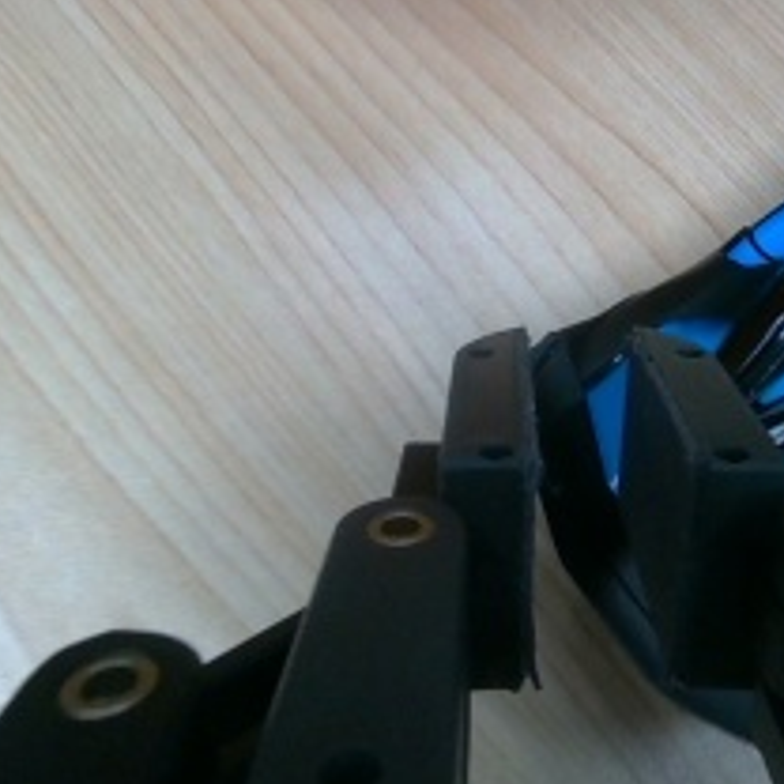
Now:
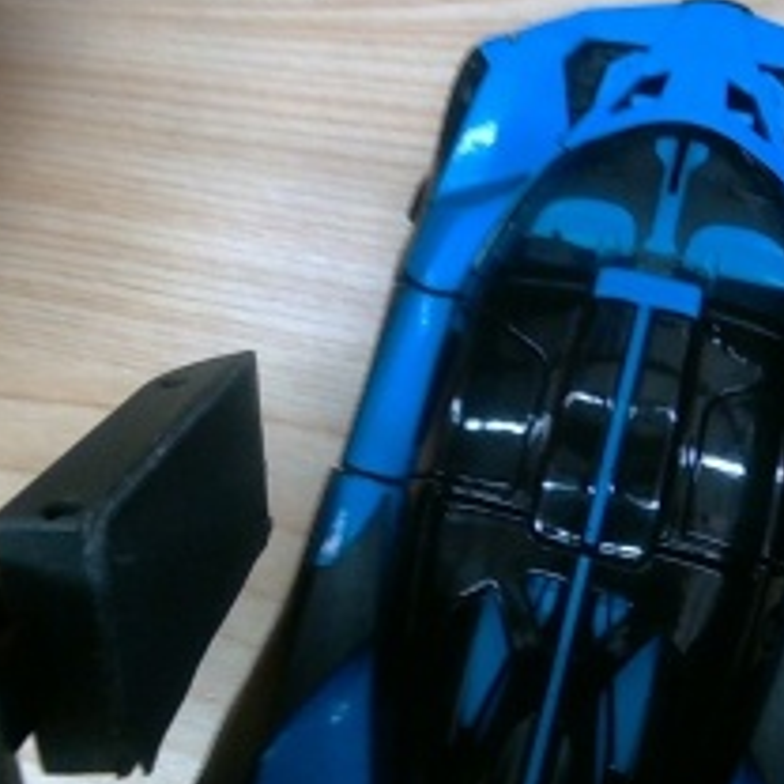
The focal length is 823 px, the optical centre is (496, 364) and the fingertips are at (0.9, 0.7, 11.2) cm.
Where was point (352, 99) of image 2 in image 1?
out of view
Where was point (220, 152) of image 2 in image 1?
[721, 12]
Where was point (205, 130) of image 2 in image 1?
out of view
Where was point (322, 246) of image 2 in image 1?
[755, 113]
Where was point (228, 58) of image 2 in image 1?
out of view
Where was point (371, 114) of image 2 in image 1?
out of view
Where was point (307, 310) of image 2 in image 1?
[726, 141]
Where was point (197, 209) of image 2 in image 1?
[689, 32]
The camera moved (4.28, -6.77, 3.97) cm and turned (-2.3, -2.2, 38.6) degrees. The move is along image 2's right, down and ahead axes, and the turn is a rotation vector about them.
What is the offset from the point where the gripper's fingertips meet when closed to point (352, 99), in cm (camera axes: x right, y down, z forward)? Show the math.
Same point in image 1: out of view, so can't triangulate
Depth by eye ≈ 14.6 cm
Right of the camera = (x - centre x) × depth / focal length = (352 - 496) × 14.6 / 823 = -2.6 cm
Down from the camera = (y - centre y) × depth / focal length = (99 - 364) × 14.6 / 823 = -4.7 cm
Offset = (right, down, depth) - fingertips = (-2.6, -4.7, 14.6) - (0.9, 0.7, 11.2) = (-3.5, -5.4, 3.4) cm
If I closed now, would that point be between the fingertips? no
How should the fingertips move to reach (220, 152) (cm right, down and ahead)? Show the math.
Same point in image 1: (721, 12)
Lens distortion: small
With the camera's turn undone = (721, 12) rotated by (2.3, 2.2, -38.6) degrees = (470, -104)
Disparity in y = -104 - 152 = -256 px
Pixels from centre = -104 - 364 = -468 px
Depth = (focal length × move down - pixels from centre × move ahead) / disparity = (823 × (-6.77) - (-468) × 3.97) / (-256) = (-5571.71 - (-1857.96)) / (-256) = -3713.75 / (-256) = 14.5 cm
Right of the camera = (x - centre x) × depth / focal length = (220 - 496) × 14.5 / 823 = -4.9 cm
Down from the camera = (y - centre y) × depth / focal length = (152 - 364) × 14.5 / 823 = -3.7 cm
Offset = (right, down, depth) - fingertips = (-4.9, -3.7, 14.5) - (0.9, 0.7, 11.2) = (-5.8, -4.4, 3.3) cm
If I closed now, would that point be between the fingertips? no
